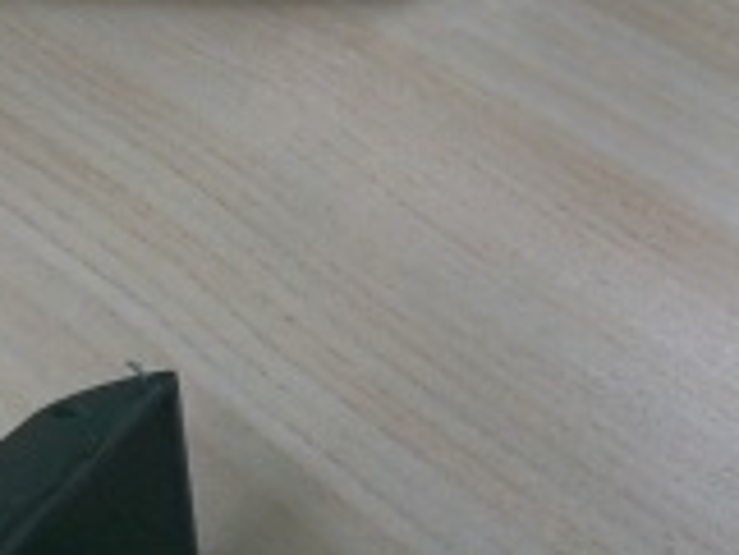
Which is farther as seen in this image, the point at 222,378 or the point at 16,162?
the point at 16,162

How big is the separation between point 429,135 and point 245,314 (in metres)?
0.033

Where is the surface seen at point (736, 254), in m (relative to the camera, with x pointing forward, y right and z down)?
(0.115, 0.044, -0.003)

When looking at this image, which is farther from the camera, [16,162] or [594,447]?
[16,162]

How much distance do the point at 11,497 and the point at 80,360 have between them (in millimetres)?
50

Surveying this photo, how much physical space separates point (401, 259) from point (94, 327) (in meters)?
0.036

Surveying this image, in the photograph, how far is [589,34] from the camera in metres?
0.136

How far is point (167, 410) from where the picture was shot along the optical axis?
87 mm

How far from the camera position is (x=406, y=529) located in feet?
0.336

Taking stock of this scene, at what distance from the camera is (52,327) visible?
4.81 inches

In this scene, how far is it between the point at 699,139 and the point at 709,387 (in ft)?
0.116

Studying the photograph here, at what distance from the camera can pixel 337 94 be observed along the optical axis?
0.136 m

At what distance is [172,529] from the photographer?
0.086m

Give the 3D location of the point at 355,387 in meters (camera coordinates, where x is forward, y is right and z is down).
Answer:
(0.112, -0.001, 0.012)

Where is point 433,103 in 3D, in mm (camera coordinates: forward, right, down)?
(133, 9, -23)

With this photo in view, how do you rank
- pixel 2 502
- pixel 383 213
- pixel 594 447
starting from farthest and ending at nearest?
1. pixel 383 213
2. pixel 594 447
3. pixel 2 502

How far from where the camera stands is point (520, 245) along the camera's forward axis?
0.119 meters

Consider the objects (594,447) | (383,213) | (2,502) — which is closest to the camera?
(2,502)

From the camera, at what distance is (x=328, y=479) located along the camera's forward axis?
10.7cm

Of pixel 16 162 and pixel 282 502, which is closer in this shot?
pixel 282 502

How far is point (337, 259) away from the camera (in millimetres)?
122

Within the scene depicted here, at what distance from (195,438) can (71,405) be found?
29mm

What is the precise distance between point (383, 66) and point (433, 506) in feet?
0.205
